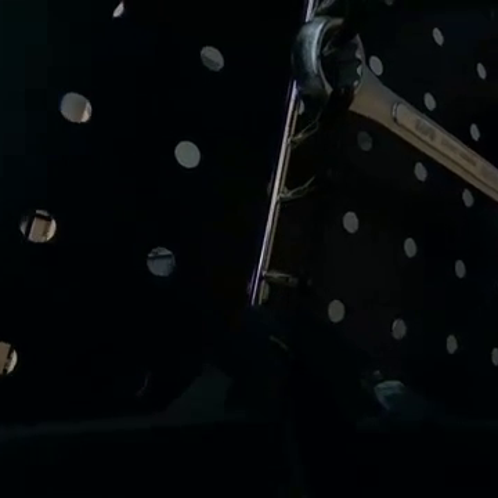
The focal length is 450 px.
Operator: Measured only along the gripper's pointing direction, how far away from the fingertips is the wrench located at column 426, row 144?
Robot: The wrench located at column 426, row 144 is 2.3 in ahead.
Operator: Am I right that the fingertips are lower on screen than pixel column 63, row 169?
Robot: Yes.
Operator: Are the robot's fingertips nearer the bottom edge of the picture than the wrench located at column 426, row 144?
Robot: Yes.
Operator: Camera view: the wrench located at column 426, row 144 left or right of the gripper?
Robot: Right!
